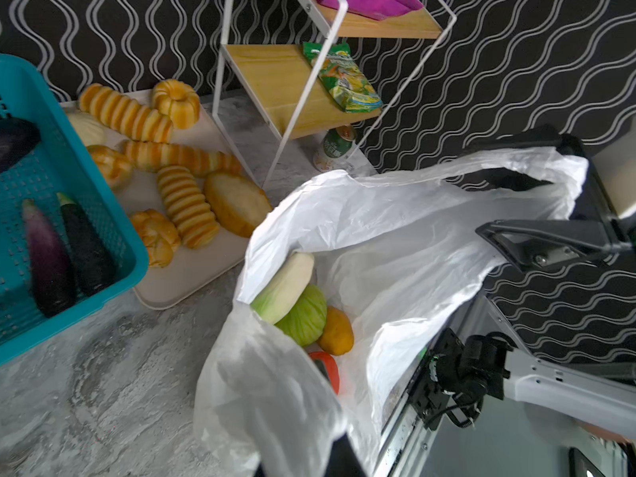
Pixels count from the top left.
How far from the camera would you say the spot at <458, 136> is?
626 millimetres
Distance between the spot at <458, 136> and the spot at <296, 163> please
390 millimetres
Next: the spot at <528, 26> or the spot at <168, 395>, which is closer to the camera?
the spot at <168, 395>
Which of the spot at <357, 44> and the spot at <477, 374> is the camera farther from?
the spot at <357, 44>
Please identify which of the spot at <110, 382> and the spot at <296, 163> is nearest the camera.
the spot at <110, 382>
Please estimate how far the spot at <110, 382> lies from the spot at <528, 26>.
844 millimetres
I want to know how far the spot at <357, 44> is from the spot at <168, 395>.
822 millimetres
